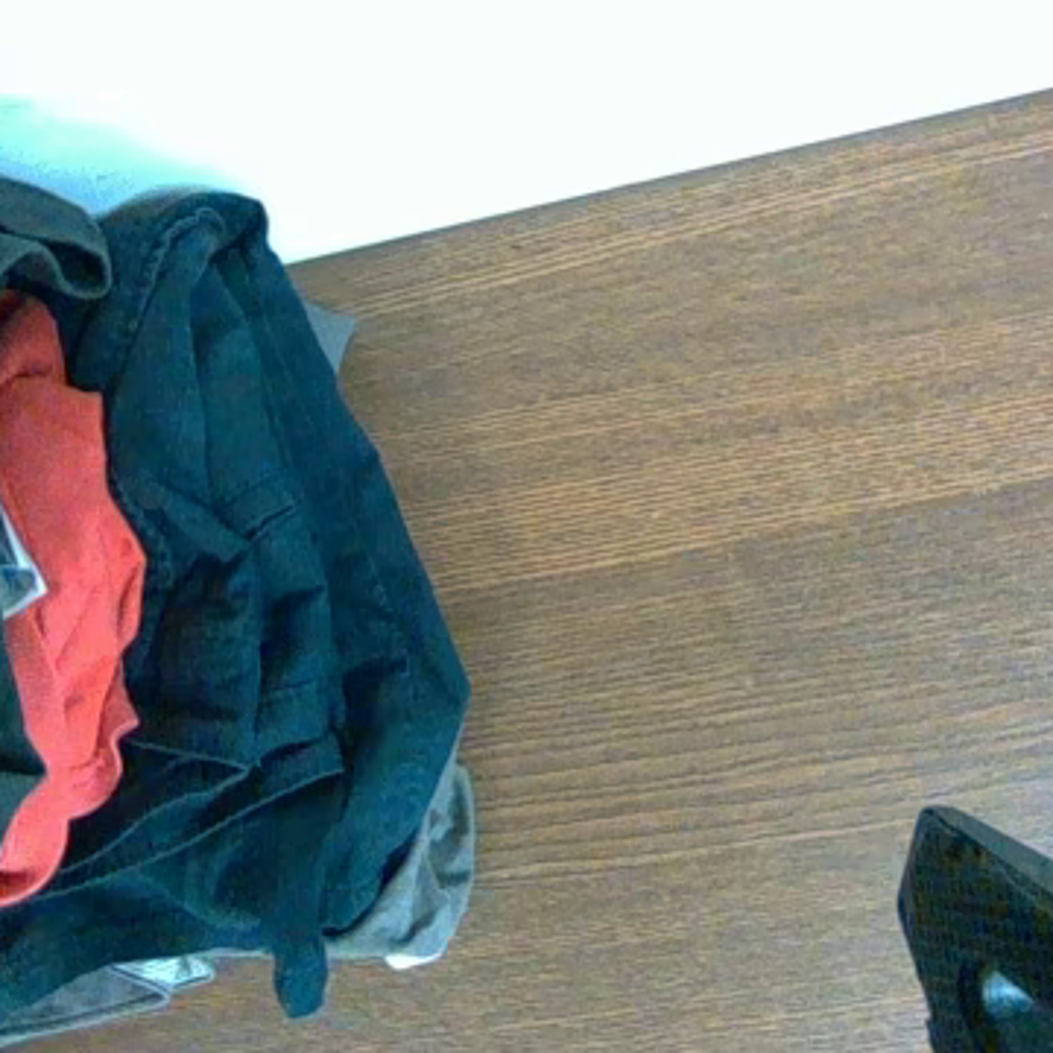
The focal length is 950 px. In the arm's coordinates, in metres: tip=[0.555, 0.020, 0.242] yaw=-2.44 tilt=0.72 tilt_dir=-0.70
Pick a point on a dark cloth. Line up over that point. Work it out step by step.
Dark cloth: pixel (293, 668)
Spot straight below the gripper: (550, 797)
Gap right in the image ≈ -0.073 m
Gap up in the image ≈ 0.039 m
Image right, in the arm's axes = (cos(yaw), sin(yaw)) = (cos(-2.44), sin(-2.44)) = (-0.764, -0.645)
Image up, in the arm's axes = (-sin(yaw), cos(yaw)) = (0.645, -0.764)
Move = gap right * image right + gap up * image up = -0.073 * (-0.764, -0.645) + 0.039 * (0.645, -0.764) = (0.081, 0.017) m
Target = tip + move = (0.555, 0.020) + (0.081, 0.017) = (0.636, 0.037) m
Length of the move = sqrt(0.081^2 + 0.017^2) = 0.083 m
Lined up before the move (within 0.02 m)? 0.083 >= 0.02, so no
